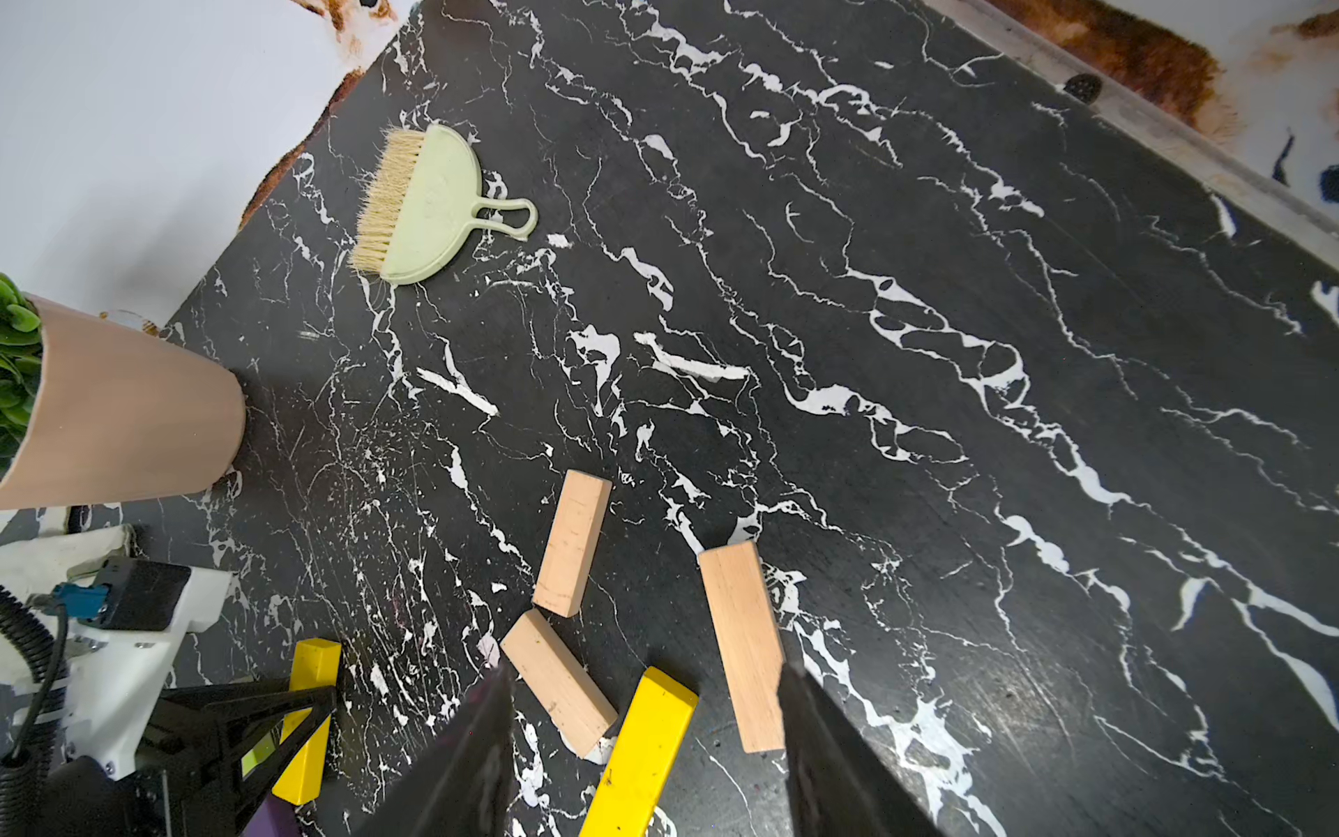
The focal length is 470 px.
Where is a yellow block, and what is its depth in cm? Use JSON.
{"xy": [662, 707], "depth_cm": 23.9}
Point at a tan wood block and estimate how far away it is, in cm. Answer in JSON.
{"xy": [732, 568], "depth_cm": 23.9}
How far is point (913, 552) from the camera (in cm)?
22.5
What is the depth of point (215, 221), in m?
0.460
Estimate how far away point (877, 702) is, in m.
0.222
